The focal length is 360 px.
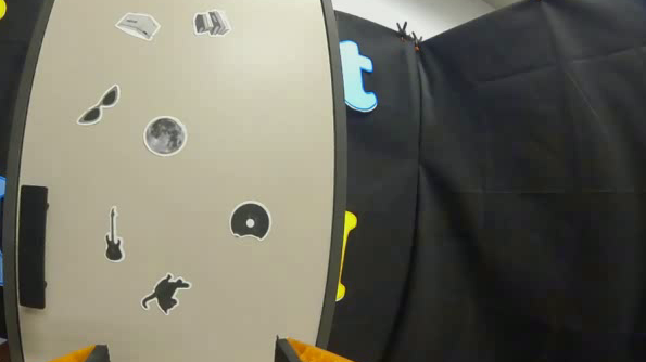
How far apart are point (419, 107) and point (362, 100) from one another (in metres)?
0.23

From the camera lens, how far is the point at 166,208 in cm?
32.8

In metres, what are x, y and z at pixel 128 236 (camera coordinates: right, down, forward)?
(-0.189, 0.064, 0.309)

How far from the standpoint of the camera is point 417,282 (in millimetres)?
989

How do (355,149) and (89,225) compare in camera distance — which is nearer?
(89,225)

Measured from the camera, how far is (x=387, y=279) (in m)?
0.98

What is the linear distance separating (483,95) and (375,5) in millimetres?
740

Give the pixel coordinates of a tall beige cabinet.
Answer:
(182,218)

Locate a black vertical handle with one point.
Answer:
[34, 246]

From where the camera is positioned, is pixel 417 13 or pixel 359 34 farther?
pixel 417 13

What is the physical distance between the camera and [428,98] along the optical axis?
1094mm

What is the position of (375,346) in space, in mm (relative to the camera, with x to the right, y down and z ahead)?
(195, 544, 959)

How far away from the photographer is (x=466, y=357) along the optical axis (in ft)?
2.59

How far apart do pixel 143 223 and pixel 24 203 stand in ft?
0.43

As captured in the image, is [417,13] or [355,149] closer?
[355,149]

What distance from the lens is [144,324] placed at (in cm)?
30.4

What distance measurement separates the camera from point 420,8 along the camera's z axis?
4.844 feet

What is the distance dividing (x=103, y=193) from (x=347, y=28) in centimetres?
96.1

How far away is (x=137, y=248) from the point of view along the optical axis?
311mm
